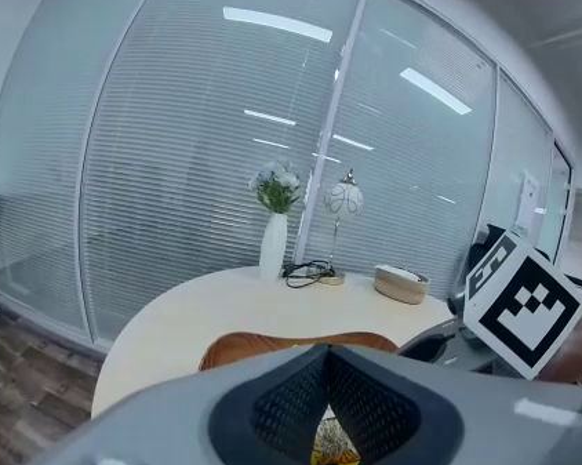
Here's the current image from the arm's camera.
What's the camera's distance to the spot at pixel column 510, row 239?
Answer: 10.4 centimeters.
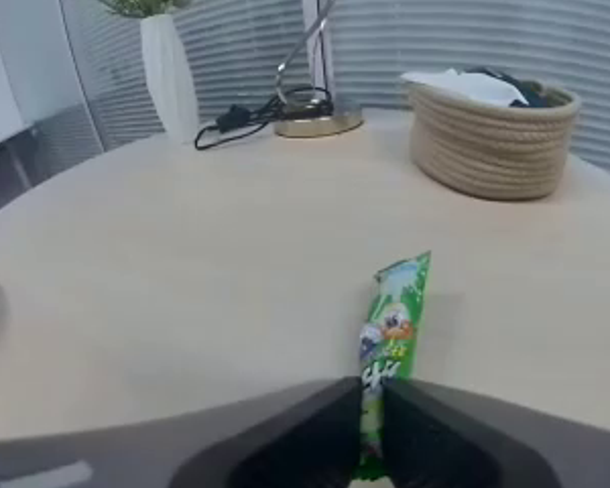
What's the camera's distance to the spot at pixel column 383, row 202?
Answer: 26.3 centimeters.
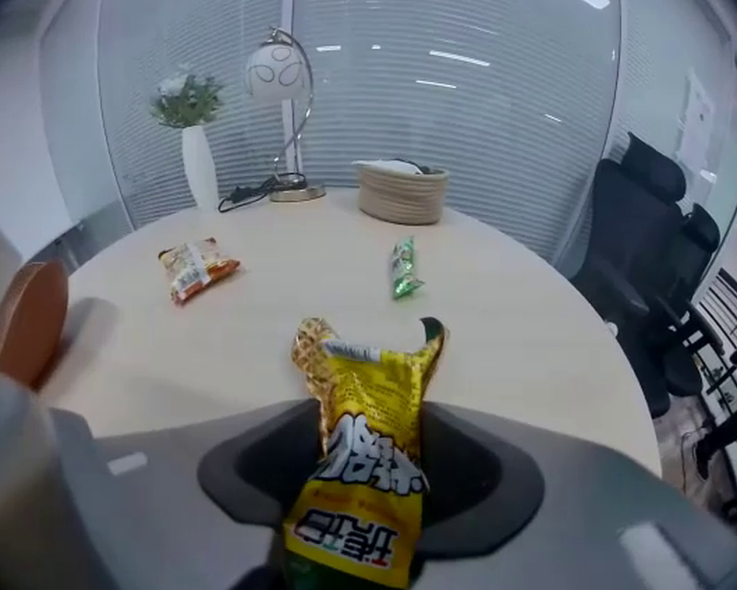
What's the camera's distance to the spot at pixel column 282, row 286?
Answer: 20.7 centimeters.
